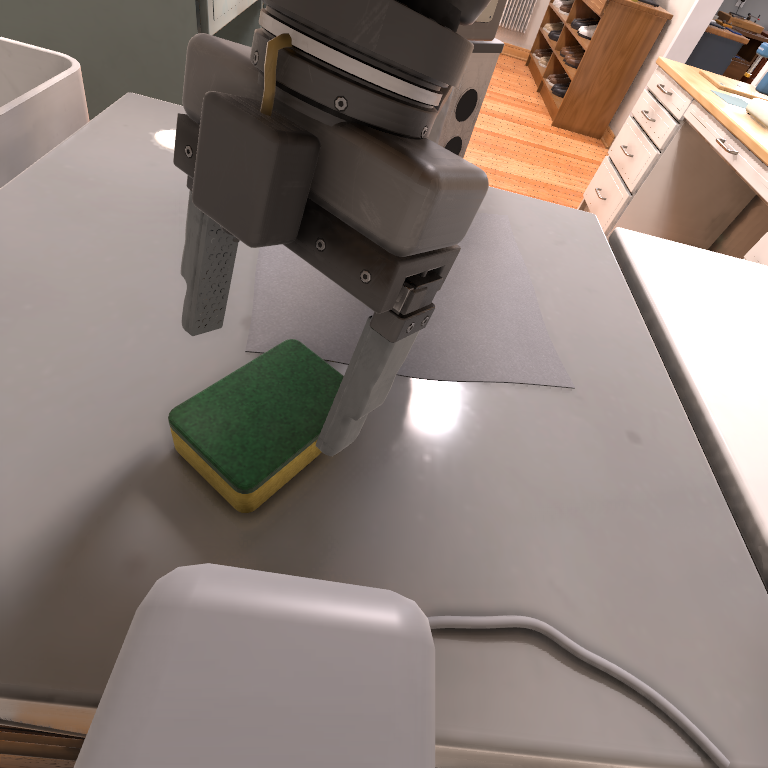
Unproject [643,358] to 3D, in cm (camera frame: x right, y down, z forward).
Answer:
(23.9, -2.4, 41.8)

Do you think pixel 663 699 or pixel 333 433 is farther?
pixel 663 699

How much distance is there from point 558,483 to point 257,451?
0.20 metres

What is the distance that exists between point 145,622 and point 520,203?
2.010ft

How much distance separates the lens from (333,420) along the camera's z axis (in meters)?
0.20

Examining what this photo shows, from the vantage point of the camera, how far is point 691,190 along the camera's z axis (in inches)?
80.28

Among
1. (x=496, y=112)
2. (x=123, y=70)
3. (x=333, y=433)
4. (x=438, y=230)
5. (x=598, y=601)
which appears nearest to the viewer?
(x=438, y=230)

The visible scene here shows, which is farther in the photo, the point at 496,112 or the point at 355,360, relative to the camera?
the point at 496,112

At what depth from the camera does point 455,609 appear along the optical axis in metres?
0.24

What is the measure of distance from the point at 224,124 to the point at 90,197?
341 millimetres

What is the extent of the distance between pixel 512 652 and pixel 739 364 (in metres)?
0.39

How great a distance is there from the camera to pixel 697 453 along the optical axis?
35.5 cm

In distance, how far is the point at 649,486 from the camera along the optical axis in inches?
12.71

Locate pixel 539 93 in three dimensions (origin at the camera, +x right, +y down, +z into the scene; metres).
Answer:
(1.380, -2.579, 4.023)

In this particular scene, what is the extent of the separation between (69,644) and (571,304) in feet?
1.48

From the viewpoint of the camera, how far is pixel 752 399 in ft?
1.36

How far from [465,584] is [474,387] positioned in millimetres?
147

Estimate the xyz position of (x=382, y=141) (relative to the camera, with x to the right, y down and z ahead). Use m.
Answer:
(0.000, -0.071, 0.133)

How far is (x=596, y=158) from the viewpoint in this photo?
327.1 cm

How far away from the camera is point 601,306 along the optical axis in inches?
18.05

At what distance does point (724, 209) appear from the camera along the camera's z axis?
82.39 inches

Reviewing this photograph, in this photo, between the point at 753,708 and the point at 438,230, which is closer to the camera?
the point at 438,230

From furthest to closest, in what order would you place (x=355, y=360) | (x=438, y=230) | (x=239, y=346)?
(x=239, y=346) > (x=355, y=360) > (x=438, y=230)
